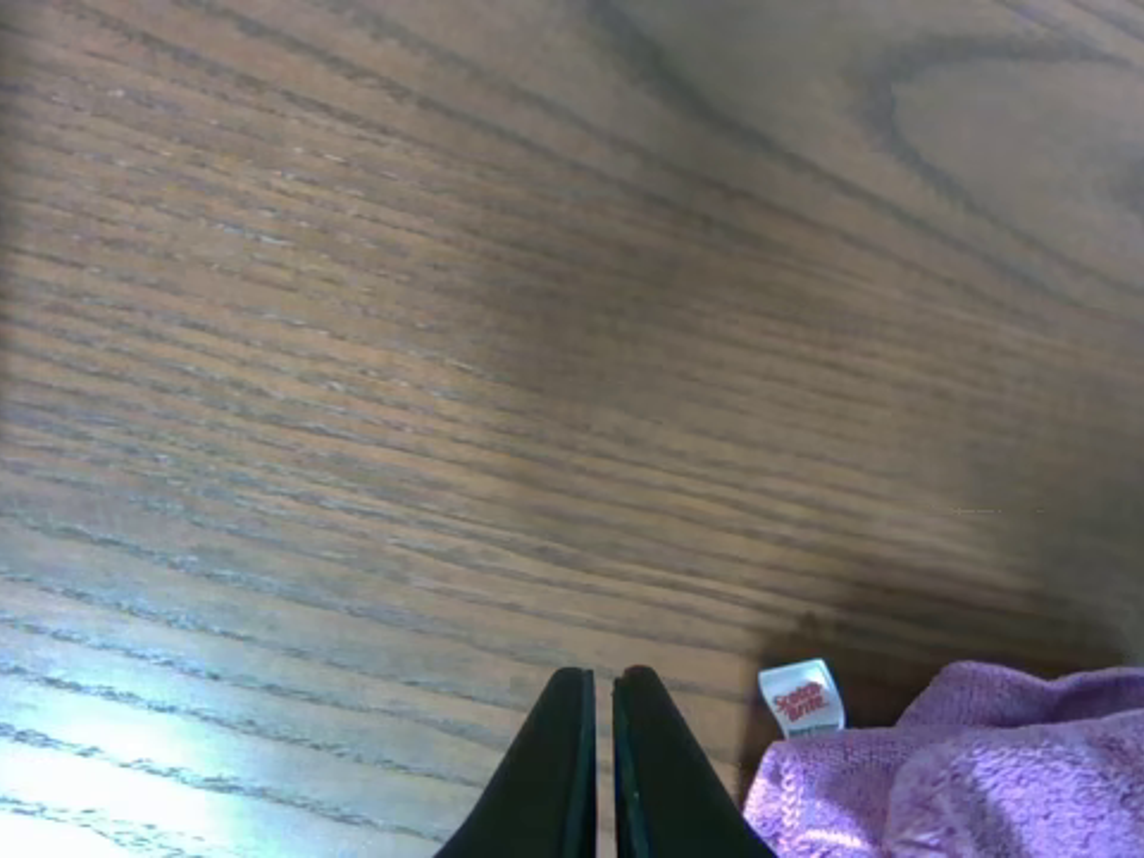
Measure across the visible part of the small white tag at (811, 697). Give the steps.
Real size ≈ 1.8 cm
Endpoints: (772, 707), (837, 692)
Size in pixels = sqrt((837 - 772)^2 + (707 - 692)^2) = 67 px
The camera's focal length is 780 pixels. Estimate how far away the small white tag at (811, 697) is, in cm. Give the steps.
Distance from the camera = focal length * real size / size in pixels = 780 * 1.8 / 67 = 21.0 cm
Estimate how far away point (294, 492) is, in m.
0.188
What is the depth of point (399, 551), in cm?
19.3
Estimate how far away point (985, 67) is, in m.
0.243
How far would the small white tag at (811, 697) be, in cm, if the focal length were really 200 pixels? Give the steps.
Distance from the camera = focal length * real size / size in pixels = 200 * 1.8 / 67 = 5.4 cm
